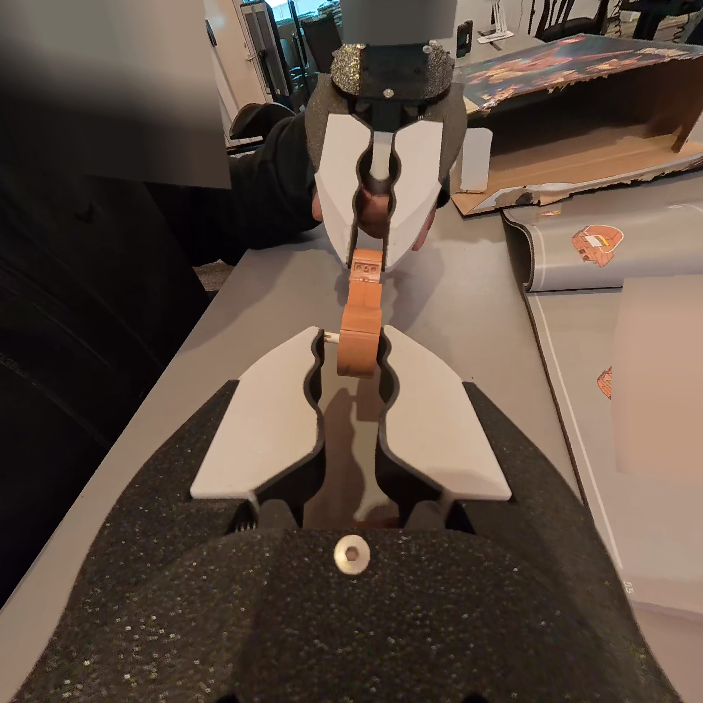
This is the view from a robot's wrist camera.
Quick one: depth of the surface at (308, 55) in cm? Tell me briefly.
Its depth is about 206.8 centimetres.
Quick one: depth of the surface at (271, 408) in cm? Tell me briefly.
Its depth is about 8.3 centimetres.
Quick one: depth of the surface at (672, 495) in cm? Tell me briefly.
Its depth is about 13.2 centimetres.
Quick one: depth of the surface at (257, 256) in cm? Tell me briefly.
Its depth is about 36.5 centimetres.
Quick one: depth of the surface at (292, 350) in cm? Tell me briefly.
Its depth is about 10.9 centimetres.
